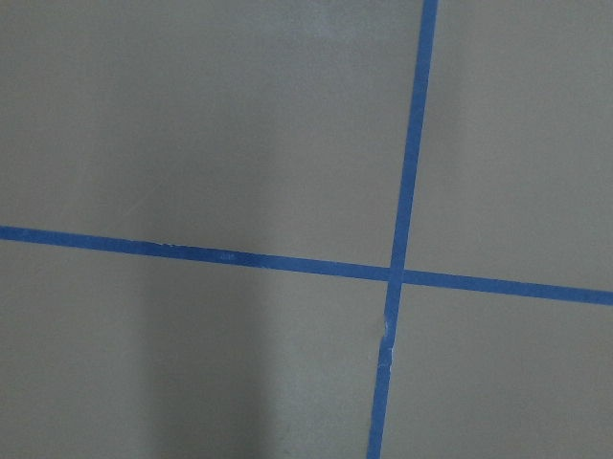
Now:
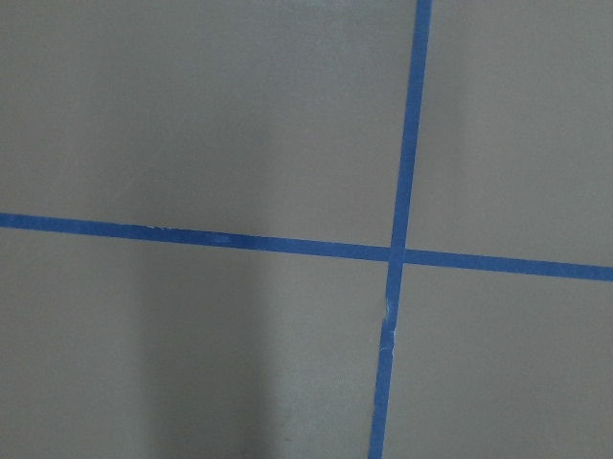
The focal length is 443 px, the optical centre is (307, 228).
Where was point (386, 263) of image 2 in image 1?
[385, 283]
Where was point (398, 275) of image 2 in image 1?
[397, 295]
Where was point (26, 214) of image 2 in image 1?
[38, 229]
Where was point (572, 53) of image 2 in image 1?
[566, 85]
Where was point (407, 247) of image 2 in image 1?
[406, 267]
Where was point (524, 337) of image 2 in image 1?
[517, 356]
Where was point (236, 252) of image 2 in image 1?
[241, 270]
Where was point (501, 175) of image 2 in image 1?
[497, 200]
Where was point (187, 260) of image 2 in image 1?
[193, 276]
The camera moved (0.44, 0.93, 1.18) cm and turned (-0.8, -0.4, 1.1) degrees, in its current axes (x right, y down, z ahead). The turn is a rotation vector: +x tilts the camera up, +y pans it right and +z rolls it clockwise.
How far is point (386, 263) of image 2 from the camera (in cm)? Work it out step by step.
In image 1: (385, 283)
Lens distortion: small
With the camera's turn undone = (385, 283) rotated by (0.8, 0.4, -1.1) degrees = (389, 275)
Shift in y = 275 - 263 = 12 px
Pixels from centre = 275 - 228 = 47 px
Depth = (focal length * move down - pixels from centre * move ahead) / shift = (443 * 0.93 - 47 * 1.18) / 12 = (411.99 - 55.46) / 12 = 356.53 / 12 = 29.7 cm
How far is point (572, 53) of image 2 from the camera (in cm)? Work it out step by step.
In image 1: (566, 85)
Lens distortion: small
With the camera's turn undone = (566, 85) rotated by (0.8, 0.4, -1.1) degrees = (569, 73)
Shift in y = 73 - 53 = 20 px
Pixels from centre = 73 - 228 = -155 px
Depth = (focal length * move down - pixels from centre * move ahead) / shift = (443 * 0.93 - (-155) * 1.18) / 20 = (411.99 - (-182.9)) / 20 = 594.89 / 20 = 29.7 cm
